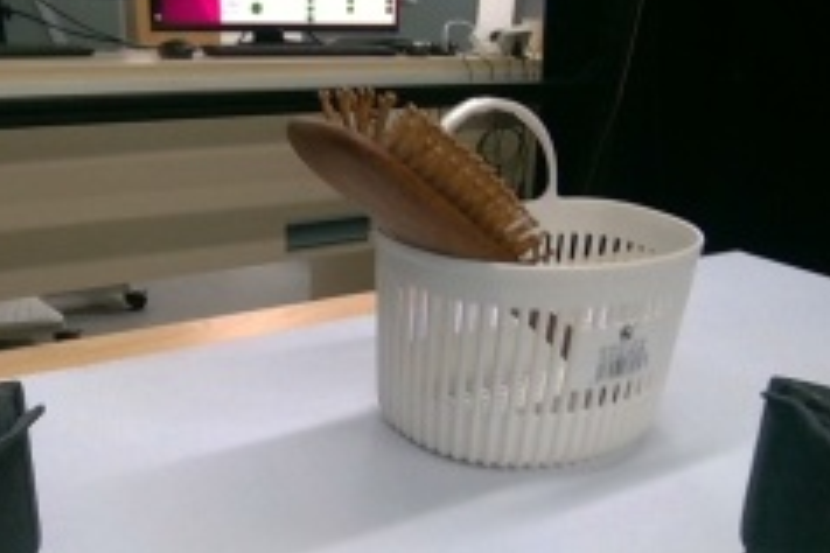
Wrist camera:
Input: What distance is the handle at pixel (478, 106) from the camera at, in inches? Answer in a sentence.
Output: From the lens, the handle at pixel (478, 106) is about 15.0in away.
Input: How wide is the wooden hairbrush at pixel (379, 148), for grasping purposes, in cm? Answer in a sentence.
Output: The real width of the wooden hairbrush at pixel (379, 148) is roughly 4.5cm.
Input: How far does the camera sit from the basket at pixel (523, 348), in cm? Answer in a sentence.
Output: From the viewpoint of this photo, the basket at pixel (523, 348) is 32.8cm away.
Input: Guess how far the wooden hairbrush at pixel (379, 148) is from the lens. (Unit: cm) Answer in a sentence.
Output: The range from the camera to the wooden hairbrush at pixel (379, 148) is 29.5cm.
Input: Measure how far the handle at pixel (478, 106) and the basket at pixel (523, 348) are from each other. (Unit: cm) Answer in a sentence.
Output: A string stretched from the handle at pixel (478, 106) to the basket at pixel (523, 348) would measure 13.4cm.
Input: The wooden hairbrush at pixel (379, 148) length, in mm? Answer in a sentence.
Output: The overall length of the wooden hairbrush at pixel (379, 148) works out to 105mm.
